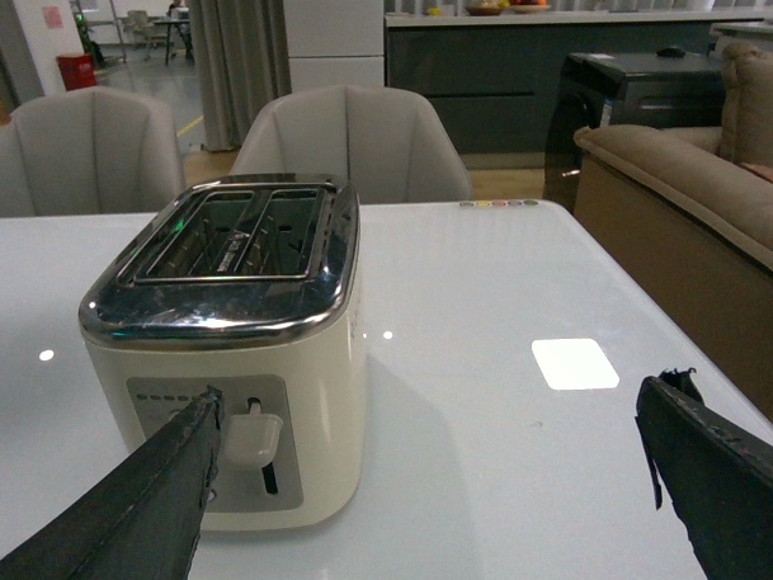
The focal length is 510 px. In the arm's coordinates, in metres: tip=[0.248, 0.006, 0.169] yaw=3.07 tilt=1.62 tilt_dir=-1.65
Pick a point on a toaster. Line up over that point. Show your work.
Toaster: at (232, 340)
Where the gripper would land: below the picture
Offset right in the picture: about -0.076 m
Offset up in the picture: about 0.126 m
Picture right, in the arm's axes = (cos(yaw), sin(yaw)) = (cos(3.07), sin(3.07)) = (-0.997, 0.072)
Picture up, in the arm's axes = (-sin(yaw), cos(yaw)) = (-0.072, -0.997)
Move = offset right * picture right + offset up * picture up = -0.076 * (-0.997, 0.072) + 0.126 * (-0.072, -0.997) = (0.067, -0.131) m
New position = tip + move = (0.248, 0.006) + (0.067, -0.131) = (0.315, -0.125) m
Length of the move = sqrt(0.067^2 + (-0.131)^2) = 0.147 m
Lined up to begin with (within 0.02 m)? 0.147 >= 0.02, so no
